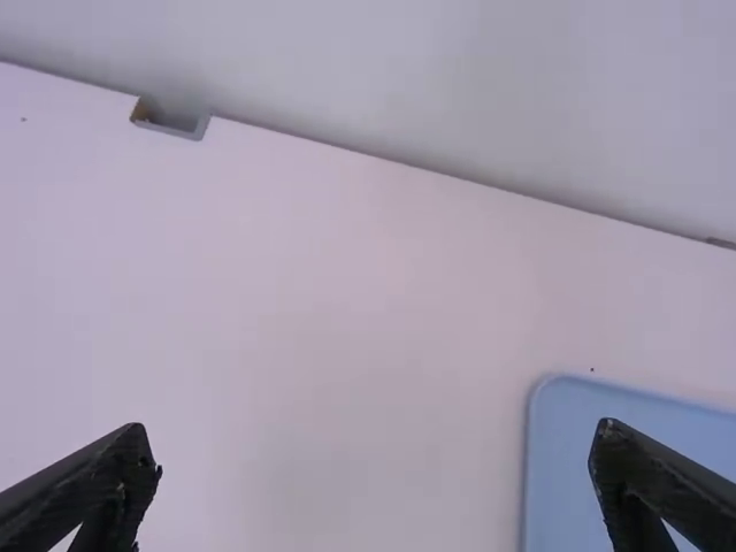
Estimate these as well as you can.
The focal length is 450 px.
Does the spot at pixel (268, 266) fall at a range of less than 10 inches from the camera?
No.

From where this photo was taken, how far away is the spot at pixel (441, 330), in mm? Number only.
376

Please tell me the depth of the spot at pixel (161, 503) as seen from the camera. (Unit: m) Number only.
0.294

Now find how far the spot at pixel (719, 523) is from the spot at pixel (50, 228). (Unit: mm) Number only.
420

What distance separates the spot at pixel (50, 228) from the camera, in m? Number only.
0.349

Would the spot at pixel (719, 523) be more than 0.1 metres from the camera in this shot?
No.

